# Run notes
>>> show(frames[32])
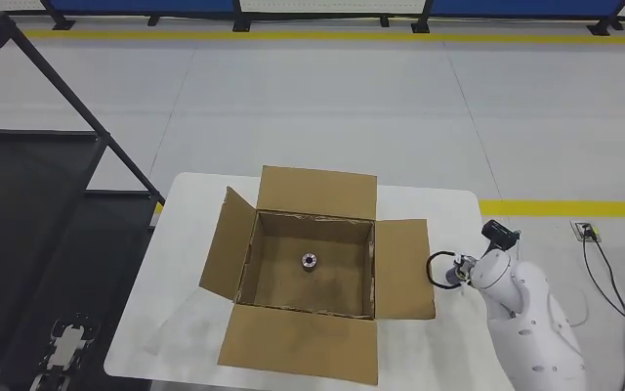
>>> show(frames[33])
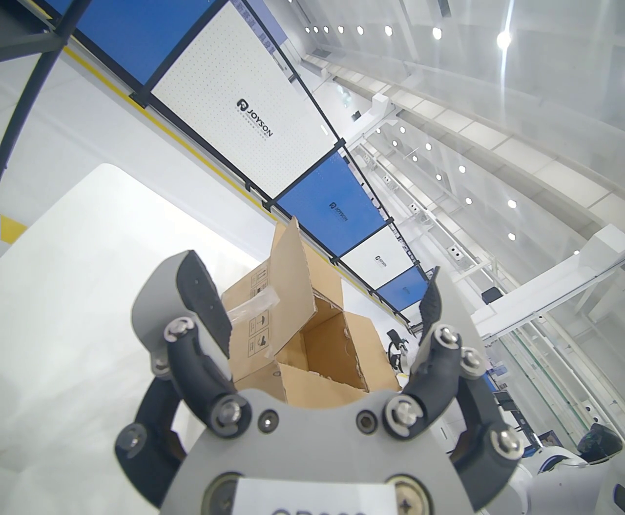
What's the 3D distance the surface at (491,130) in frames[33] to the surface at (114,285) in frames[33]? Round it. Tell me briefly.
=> Straight line: 10.4 meters.
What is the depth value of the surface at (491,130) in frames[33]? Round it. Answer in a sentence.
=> I'd say 7.5 meters.
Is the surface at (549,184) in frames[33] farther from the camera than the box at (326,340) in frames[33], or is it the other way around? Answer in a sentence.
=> It's the surface at (549,184) in frames[33].
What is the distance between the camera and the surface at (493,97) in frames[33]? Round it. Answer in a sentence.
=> Its depth is about 7.1 meters.
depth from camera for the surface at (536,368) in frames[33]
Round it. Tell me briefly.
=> Close to 7.2 meters.
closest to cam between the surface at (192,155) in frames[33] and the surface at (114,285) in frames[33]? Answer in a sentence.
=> The surface at (114,285) in frames[33] is closer to the camera.
